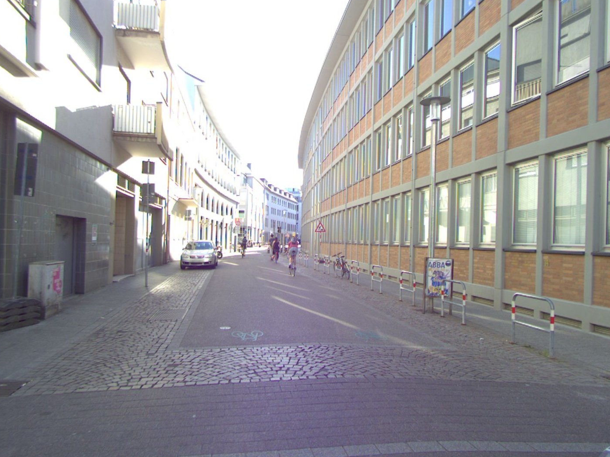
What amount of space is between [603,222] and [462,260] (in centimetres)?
465

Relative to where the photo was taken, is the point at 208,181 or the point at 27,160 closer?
the point at 27,160

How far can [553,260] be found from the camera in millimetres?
9246

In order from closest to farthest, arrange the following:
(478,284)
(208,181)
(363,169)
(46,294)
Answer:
(46,294) < (478,284) < (363,169) < (208,181)

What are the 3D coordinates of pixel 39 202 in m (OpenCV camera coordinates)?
(-5.25, -0.49, 8.18)

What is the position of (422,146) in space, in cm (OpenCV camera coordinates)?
(413, -282, 1573)

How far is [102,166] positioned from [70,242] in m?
2.52

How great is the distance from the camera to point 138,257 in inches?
743

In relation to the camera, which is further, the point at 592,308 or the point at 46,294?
the point at 592,308

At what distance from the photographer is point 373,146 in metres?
20.8

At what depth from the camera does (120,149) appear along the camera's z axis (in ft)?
44.7

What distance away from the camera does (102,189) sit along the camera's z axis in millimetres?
12099

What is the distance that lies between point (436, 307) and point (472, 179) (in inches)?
156

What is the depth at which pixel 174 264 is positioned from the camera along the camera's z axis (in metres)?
23.2

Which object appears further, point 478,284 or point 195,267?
point 195,267

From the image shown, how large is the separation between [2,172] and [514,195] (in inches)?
423

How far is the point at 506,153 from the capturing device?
35.1 feet

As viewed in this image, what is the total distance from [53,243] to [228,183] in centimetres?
5908

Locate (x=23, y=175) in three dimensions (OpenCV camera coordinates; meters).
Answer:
(-4.71, -0.85, 6.90)

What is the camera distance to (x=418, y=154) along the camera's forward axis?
15.7 m

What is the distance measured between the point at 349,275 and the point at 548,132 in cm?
1051

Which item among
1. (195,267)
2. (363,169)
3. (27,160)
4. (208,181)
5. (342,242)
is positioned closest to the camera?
(27,160)

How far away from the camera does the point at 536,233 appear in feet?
32.8
